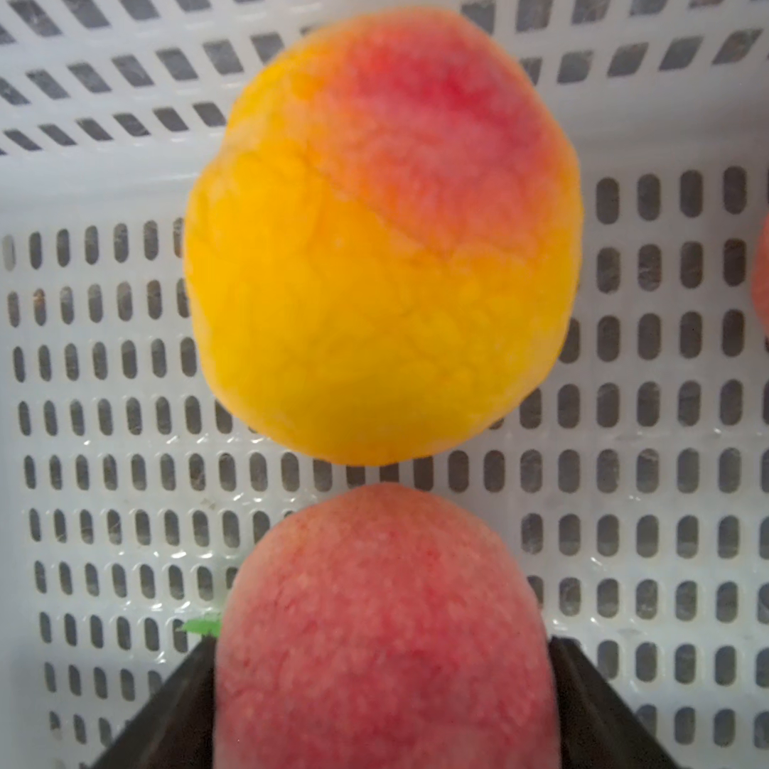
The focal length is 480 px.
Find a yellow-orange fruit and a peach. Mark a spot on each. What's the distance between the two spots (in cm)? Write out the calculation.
Yellow-orange fruit: pixel (386, 212), depth ~ 6.0 cm
Peach: pixel (386, 727), depth ~ 7.0 cm
Gap across the image ~ 6.7 cm
Depth gap = 7.0 - 6.0 = 1.0 cm
Straight-line distance = sqrt(gap across the image**2 + depth gap**2) = sqrt(6.7**2 + 1.0**2) = 6.8 cm
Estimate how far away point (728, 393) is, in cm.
11.6
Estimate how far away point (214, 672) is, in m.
0.09
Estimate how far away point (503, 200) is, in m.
0.06
